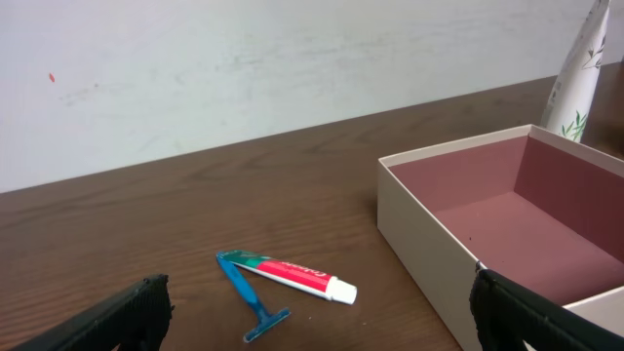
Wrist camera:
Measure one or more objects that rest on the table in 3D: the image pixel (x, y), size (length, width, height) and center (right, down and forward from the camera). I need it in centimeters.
- red toothpaste tube: [326, 286]; [14.2, 1.8, 1.9]; [-2.7, 9.8, 30.7] cm

